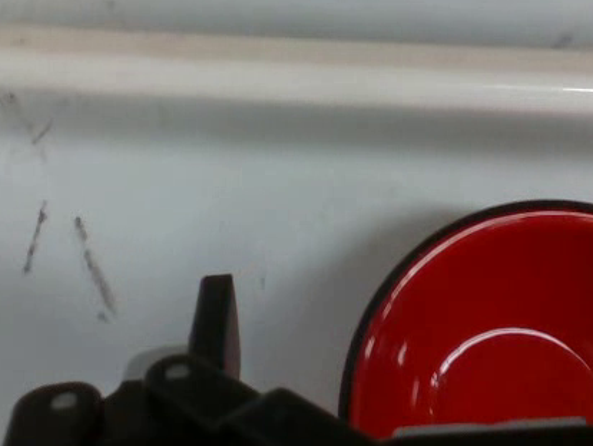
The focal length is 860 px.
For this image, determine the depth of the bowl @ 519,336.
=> 327 mm
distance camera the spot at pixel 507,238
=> 296 mm
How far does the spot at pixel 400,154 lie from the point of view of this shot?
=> 344 mm
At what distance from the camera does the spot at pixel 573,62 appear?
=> 256 mm
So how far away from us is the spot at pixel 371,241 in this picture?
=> 339 mm
